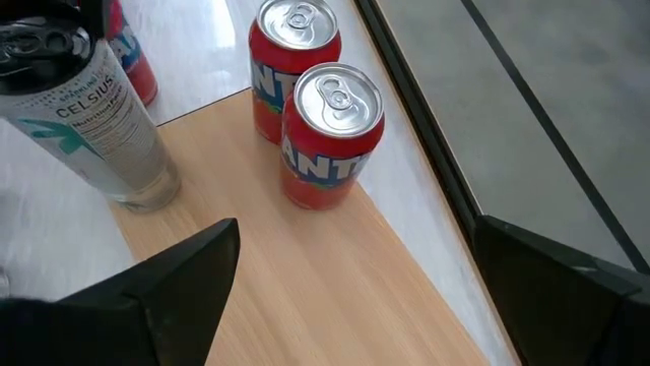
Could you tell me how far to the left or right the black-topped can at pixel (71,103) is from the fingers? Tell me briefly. Estimate: 12.6 centimetres left.
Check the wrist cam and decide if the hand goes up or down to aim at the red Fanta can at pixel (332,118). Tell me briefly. The gripper should go up.
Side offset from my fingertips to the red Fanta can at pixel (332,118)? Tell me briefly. Best guess: 0.6 centimetres left.
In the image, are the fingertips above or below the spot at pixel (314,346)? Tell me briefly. In the image, the fingertips are above the spot at pixel (314,346).
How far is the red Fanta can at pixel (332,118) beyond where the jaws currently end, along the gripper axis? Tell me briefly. 10.0 centimetres along the approach axis.
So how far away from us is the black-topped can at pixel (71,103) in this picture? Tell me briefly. The black-topped can at pixel (71,103) sits about 15.1 centimetres away.
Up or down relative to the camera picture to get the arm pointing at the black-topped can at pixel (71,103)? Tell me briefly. Shift up.
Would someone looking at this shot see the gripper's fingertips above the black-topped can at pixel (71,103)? No.
